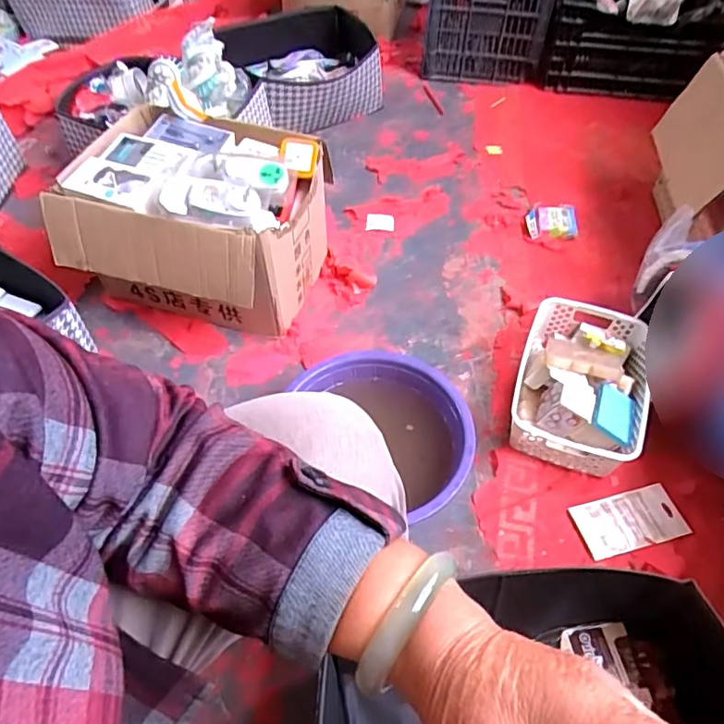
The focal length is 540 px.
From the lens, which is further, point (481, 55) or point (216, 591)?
point (481, 55)

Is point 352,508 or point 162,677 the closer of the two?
point 352,508

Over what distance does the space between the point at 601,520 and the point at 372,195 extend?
914 mm

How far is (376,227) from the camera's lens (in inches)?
49.95

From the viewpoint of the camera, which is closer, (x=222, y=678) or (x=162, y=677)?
(x=162, y=677)

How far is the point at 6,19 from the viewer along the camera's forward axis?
7.076 feet

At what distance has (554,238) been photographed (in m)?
1.216

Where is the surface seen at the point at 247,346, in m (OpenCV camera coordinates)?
(-0.223, -0.031, 1.055)

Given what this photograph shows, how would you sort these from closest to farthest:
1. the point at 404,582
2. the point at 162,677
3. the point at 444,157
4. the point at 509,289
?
the point at 404,582 < the point at 162,677 < the point at 509,289 < the point at 444,157

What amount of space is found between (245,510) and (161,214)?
2.317ft

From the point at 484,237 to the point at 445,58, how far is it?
0.720 meters

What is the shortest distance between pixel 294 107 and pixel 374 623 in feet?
4.473

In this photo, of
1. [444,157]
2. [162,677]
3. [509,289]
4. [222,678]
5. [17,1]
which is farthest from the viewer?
[17,1]

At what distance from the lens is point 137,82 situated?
4.796ft

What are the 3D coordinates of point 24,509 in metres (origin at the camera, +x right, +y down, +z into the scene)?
(-0.123, 0.054, 0.199)

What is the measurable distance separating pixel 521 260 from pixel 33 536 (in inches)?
44.14

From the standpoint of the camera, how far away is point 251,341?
3.459 ft

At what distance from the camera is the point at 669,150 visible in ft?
3.713

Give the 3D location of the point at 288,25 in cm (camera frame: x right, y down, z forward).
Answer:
(-19.9, -91.8, 148.2)

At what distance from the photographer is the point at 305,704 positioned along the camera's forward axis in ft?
2.216

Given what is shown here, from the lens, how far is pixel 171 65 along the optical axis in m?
1.235

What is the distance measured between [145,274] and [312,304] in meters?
0.335

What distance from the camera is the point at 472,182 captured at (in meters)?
1.355
